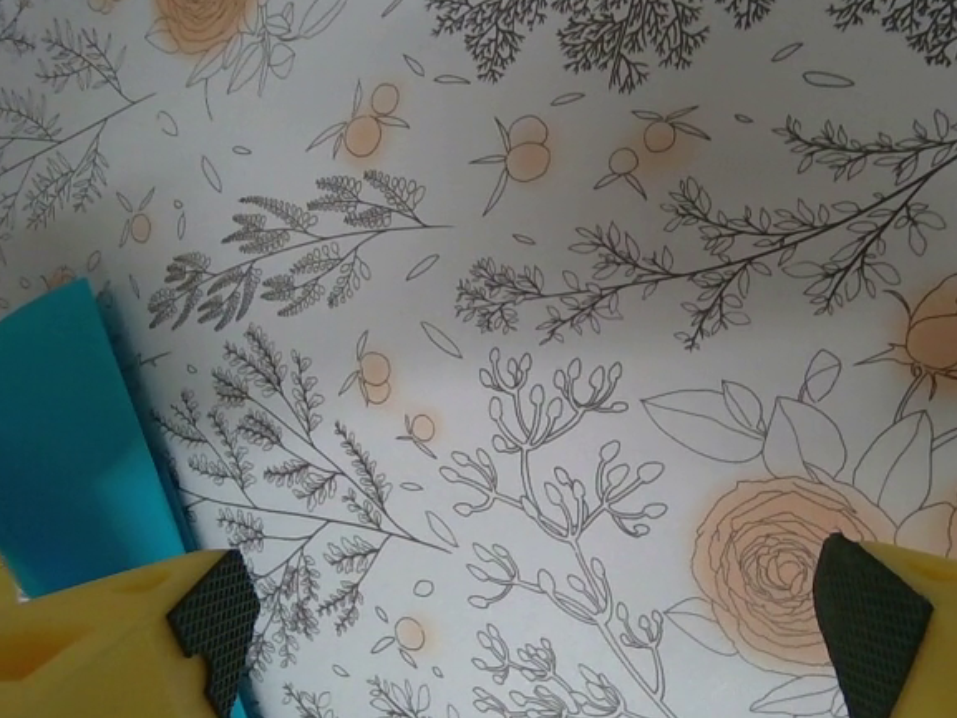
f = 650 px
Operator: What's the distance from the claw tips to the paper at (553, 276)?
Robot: 7.2cm.
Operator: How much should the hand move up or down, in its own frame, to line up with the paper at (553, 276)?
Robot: Up by 2.0cm.
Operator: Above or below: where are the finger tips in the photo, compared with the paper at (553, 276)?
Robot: Below.
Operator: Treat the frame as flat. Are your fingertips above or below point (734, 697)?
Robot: Above.
